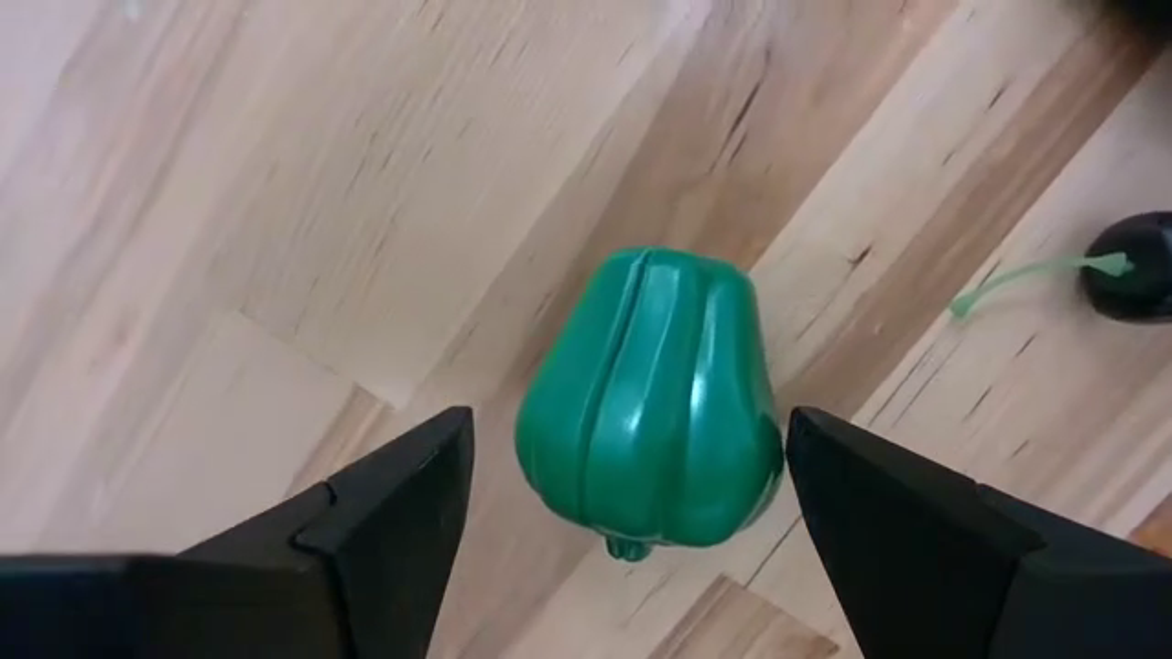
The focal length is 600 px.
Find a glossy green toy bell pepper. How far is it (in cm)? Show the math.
Position in the image: (645, 398)
Endpoints: (614, 253), (667, 544)
Size in pixels = √((667 - 614)² + (544 - 253)²) = 296 px
Actual size ≈ 5.1 cm
Depth = focal length × actual size / size in pixels = 600 × 5.1 / 296 = 10.3 cm
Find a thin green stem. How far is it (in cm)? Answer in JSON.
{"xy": [1103, 264], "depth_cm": 12.7}
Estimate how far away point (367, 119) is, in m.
0.117
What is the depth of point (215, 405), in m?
0.128
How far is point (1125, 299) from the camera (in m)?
0.126
